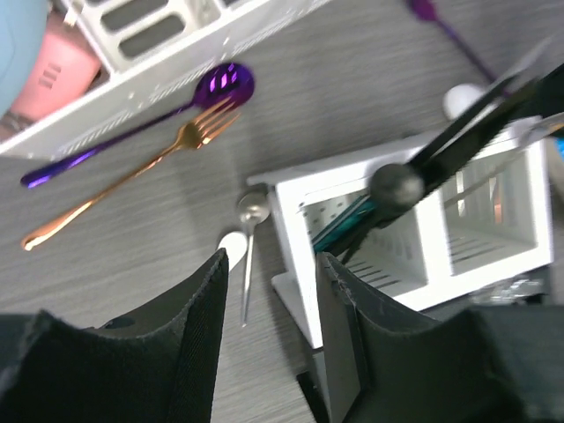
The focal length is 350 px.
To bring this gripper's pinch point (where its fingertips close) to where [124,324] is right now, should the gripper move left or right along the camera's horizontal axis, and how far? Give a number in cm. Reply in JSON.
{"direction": "left", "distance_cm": 3.0}

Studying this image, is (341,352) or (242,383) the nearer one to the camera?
(341,352)

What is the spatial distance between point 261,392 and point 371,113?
0.988 feet

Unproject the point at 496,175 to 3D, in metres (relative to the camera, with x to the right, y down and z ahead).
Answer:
(0.162, -0.028, 0.260)

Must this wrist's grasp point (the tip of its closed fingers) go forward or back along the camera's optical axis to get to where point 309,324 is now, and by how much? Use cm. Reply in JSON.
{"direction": "forward", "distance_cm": 6.3}

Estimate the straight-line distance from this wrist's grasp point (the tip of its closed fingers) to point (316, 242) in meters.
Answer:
0.12

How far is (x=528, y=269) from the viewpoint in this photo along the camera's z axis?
0.24 metres

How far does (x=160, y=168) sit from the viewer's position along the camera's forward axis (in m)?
0.30

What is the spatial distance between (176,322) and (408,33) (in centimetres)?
36.6

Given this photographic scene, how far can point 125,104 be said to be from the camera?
0.833 ft

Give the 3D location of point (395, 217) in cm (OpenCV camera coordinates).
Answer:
(6.9, 0.2, 21.1)

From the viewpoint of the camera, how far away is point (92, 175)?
291 millimetres

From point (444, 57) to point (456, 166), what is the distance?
9.11 inches

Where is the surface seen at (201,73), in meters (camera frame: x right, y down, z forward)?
(-0.070, -0.120, 0.297)

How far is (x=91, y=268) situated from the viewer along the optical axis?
0.981 ft

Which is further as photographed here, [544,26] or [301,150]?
[544,26]

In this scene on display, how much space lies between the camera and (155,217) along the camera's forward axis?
0.31 m

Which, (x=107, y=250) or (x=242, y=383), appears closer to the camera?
(x=107, y=250)

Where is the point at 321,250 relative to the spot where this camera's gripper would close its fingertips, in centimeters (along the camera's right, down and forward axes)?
(3.4, 1.1, 12.4)

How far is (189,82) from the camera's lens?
0.30 m

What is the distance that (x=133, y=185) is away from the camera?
29.9 centimetres

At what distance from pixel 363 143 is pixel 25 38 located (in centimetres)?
27.2

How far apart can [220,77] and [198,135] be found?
0.05m

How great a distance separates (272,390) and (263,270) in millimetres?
127

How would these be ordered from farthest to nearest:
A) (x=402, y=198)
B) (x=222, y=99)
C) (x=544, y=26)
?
(x=544, y=26), (x=222, y=99), (x=402, y=198)

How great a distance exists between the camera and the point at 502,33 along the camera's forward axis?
0.36 meters

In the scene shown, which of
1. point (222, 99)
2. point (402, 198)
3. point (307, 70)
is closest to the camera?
point (402, 198)
